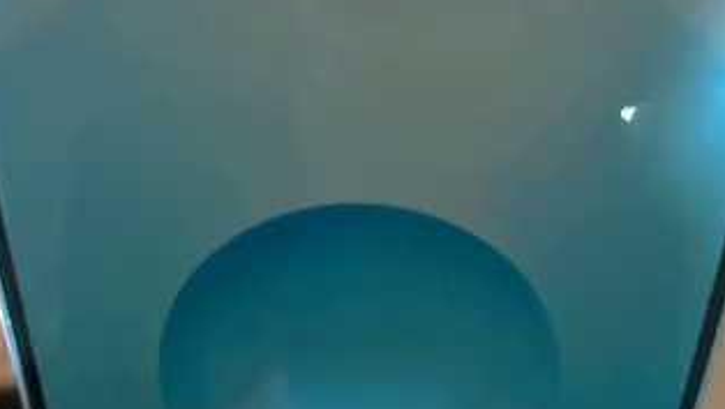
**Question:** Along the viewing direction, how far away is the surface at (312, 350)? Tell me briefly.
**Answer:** Around 7.4cm.

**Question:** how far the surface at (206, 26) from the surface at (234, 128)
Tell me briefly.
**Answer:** About 0.9cm apart.

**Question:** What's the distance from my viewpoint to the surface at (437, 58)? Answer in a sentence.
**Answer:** It's about 6.4cm away.

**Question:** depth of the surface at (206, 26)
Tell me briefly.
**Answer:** Roughly 6.4cm.

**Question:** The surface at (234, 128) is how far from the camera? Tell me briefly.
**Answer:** Roughly 6.7cm.

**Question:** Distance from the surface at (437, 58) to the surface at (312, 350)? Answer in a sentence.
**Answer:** It's about 3.0cm.

